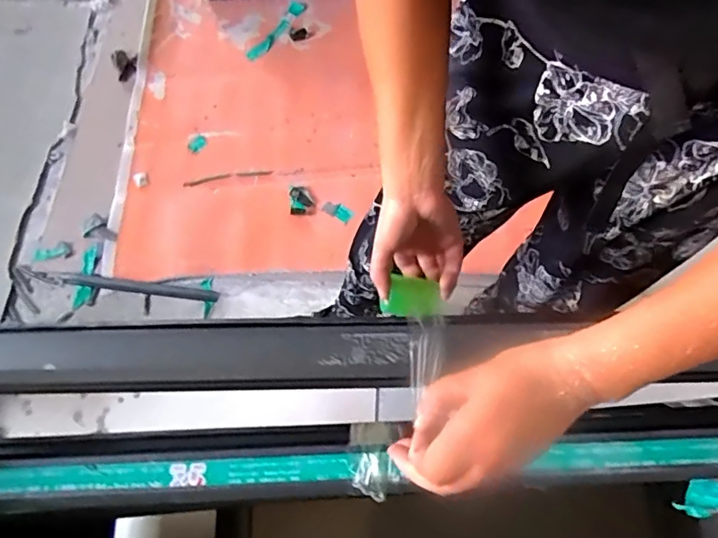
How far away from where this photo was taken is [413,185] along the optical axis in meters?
0.509

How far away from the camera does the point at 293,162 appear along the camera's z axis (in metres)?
1.475

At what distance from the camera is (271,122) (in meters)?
1.532

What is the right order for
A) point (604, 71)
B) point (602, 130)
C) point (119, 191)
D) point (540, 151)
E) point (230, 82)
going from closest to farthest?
point (604, 71)
point (602, 130)
point (540, 151)
point (119, 191)
point (230, 82)

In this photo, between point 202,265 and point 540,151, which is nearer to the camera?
point 540,151

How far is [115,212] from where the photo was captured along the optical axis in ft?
4.688

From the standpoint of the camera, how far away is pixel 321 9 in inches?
65.26

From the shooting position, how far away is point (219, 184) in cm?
144.6

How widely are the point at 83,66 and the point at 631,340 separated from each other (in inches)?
70.52

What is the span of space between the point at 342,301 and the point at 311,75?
2.713ft

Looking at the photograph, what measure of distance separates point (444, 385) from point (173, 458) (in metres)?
0.273

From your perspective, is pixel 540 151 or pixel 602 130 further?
pixel 540 151

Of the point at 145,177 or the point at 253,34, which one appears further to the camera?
the point at 253,34

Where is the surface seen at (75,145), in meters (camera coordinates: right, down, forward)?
(-0.819, -0.355, 1.510)

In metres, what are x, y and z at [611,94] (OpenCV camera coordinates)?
(0.204, -0.140, 0.423)

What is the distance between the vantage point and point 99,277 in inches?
54.02

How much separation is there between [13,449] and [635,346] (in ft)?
1.860

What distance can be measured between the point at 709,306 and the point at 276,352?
1.052 feet

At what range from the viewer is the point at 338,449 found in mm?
482

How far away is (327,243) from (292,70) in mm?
594

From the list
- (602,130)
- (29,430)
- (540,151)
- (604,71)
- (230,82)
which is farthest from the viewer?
(230,82)

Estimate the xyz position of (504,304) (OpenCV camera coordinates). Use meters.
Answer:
(0.284, 0.069, 1.020)

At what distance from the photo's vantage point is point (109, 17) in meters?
1.724
